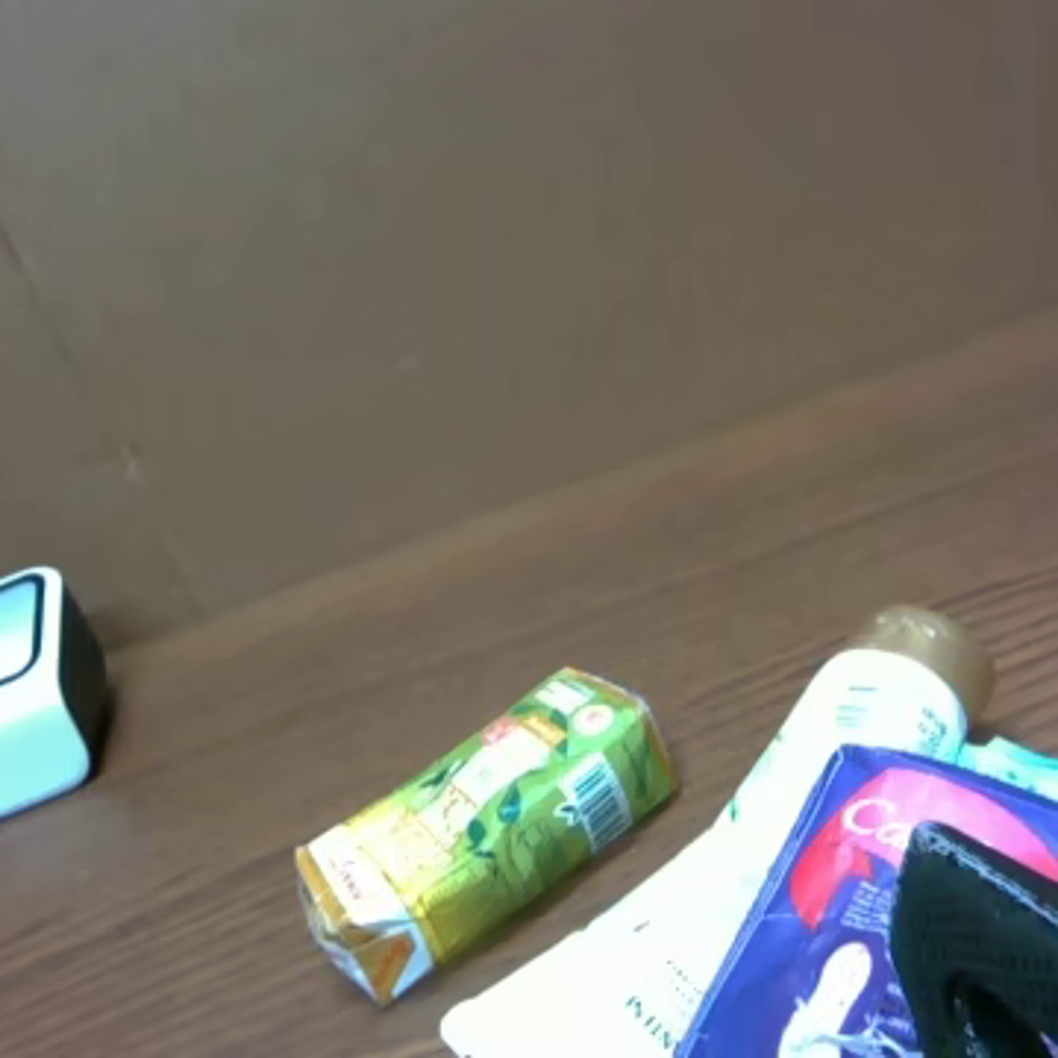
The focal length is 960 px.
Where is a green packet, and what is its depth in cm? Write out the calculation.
Location: (445, 856)
Edges: (321, 941), (647, 715)
Apparent span = sqrt((647 - 321)**2 + (941 - 715)**2) = 397 px
Real span ~ 13.5 cm
Distance = focal length * real span / apparent span = 960 * 13.5 / 397 = 32.6 cm
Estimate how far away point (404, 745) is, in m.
0.443
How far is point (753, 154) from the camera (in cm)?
57.5
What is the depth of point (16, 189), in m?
0.554
